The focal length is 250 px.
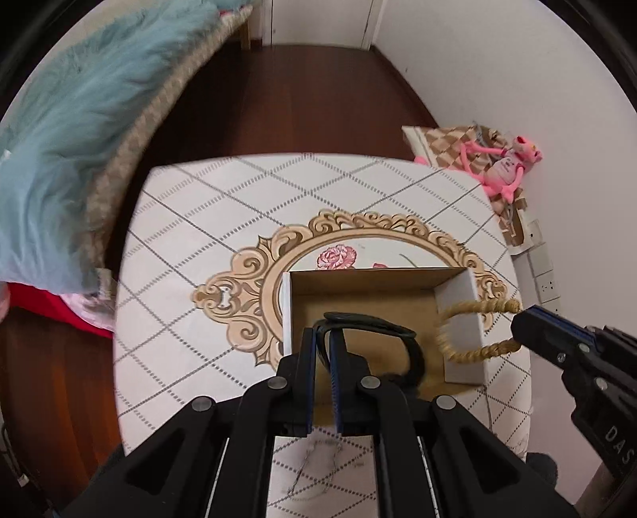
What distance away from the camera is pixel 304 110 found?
1020 millimetres

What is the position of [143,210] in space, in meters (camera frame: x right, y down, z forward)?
(-0.246, -0.084, 0.268)

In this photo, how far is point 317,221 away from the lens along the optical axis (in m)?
0.288

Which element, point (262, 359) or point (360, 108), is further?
point (360, 108)

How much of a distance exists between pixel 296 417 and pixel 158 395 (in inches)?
9.05

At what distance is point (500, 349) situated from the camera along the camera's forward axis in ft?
0.395

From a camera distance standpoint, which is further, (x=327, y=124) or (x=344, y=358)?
(x=327, y=124)

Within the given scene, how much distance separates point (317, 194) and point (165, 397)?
303 mm

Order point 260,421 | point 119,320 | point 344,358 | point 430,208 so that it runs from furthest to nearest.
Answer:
1. point 430,208
2. point 119,320
3. point 344,358
4. point 260,421

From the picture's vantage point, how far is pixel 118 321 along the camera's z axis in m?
0.216

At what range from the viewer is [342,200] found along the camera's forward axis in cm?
30.3

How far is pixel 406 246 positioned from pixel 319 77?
147.4cm

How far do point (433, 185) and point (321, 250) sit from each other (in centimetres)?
21.4

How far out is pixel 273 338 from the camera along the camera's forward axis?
0.779 ft

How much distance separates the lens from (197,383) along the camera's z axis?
210mm

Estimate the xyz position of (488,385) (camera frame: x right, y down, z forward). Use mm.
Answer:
(221, 151, 239)

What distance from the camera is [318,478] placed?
0.188m

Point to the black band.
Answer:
(382, 325)
